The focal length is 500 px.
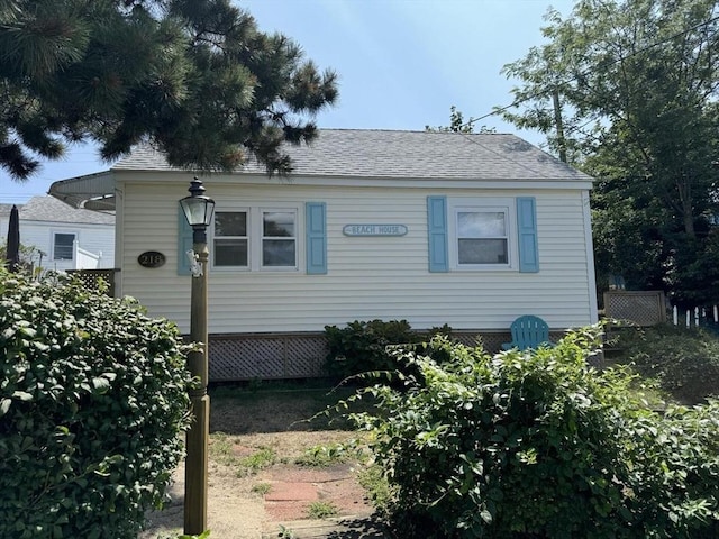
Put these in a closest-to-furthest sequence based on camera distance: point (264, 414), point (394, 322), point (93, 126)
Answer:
1. point (93, 126)
2. point (264, 414)
3. point (394, 322)

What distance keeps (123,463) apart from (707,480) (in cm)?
319

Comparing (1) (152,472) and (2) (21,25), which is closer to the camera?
(1) (152,472)

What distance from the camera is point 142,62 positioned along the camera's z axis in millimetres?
4406

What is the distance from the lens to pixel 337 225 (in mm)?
9008

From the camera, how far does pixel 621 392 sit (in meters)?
2.96

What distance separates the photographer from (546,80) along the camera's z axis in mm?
17156

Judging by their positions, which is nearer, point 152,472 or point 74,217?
point 152,472

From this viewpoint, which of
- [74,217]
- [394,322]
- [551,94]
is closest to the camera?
[394,322]

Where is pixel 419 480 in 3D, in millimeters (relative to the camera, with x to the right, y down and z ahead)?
(358, 1254, 2986)

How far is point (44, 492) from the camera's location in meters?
2.14

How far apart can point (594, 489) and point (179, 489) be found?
134 inches

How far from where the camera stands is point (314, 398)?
766cm

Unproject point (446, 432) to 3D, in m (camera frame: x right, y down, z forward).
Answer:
(0.50, 0.94, 2.87)

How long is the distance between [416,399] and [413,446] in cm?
30

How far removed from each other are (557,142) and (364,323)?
485 inches

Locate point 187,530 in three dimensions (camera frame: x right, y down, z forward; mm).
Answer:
(-1084, 1641, 3152)

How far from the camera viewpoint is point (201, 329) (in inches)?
133

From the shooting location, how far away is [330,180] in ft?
29.1

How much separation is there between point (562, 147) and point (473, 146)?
7892 mm

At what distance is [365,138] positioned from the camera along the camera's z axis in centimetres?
1128

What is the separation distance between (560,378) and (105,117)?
16.2 feet

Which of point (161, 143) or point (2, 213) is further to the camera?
point (2, 213)
